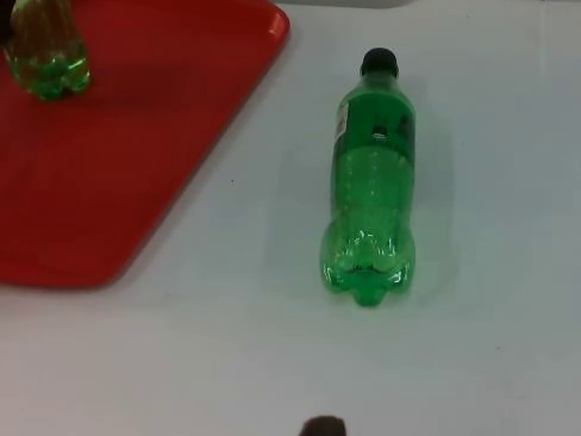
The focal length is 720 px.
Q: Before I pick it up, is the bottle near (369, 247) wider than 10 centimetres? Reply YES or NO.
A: NO.
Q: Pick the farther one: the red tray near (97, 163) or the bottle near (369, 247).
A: I think the red tray.
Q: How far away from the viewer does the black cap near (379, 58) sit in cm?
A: Approximately 59.5 centimetres.
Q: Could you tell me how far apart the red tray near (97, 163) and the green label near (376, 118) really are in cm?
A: Estimated: 22.7 centimetres.
